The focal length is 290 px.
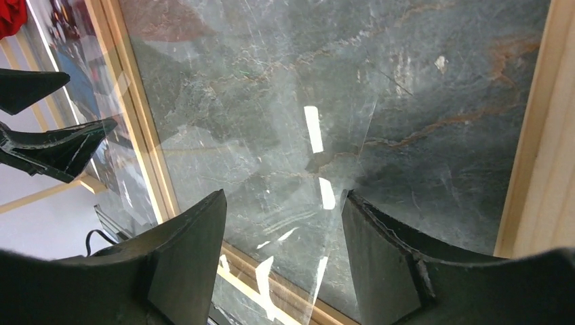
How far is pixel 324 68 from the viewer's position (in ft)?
0.449

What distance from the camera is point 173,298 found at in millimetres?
79

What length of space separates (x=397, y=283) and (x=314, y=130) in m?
0.095

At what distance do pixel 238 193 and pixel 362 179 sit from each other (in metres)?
0.117

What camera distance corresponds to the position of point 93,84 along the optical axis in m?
0.383

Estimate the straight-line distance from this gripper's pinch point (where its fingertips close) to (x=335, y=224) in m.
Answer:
0.041

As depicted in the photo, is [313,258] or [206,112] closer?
[313,258]

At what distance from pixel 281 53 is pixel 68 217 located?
0.881 meters

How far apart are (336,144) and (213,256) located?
0.258ft

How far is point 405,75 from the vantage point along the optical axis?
11.3 centimetres

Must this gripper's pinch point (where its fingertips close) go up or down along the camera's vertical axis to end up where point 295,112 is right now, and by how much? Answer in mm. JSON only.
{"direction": "up", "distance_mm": 45}

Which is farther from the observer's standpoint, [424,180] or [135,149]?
[135,149]

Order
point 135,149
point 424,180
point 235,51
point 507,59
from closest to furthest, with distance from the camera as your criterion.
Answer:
point 507,59 < point 424,180 < point 235,51 < point 135,149

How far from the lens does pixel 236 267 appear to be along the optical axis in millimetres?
286

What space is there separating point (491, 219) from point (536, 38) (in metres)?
0.064

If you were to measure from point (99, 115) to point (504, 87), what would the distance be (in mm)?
477

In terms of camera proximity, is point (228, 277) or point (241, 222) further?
point (228, 277)

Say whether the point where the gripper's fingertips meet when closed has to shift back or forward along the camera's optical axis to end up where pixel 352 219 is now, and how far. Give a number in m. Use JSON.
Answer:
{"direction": "back", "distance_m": 0.027}

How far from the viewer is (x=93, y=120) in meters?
0.450

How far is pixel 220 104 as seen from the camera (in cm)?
20.6

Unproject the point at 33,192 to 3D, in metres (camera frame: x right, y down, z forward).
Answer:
(-0.626, 0.072, 0.721)

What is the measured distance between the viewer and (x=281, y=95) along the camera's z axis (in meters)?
0.162

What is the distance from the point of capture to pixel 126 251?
0.239 feet

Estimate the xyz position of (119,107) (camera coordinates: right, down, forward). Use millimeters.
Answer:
(-195, -65, 341)

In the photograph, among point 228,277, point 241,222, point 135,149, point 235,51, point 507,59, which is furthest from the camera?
point 135,149

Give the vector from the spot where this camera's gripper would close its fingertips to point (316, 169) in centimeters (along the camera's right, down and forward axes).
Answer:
(1.9, -1.3, 1.5)

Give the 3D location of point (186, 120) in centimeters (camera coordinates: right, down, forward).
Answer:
(-8.4, -3.7, 24.8)
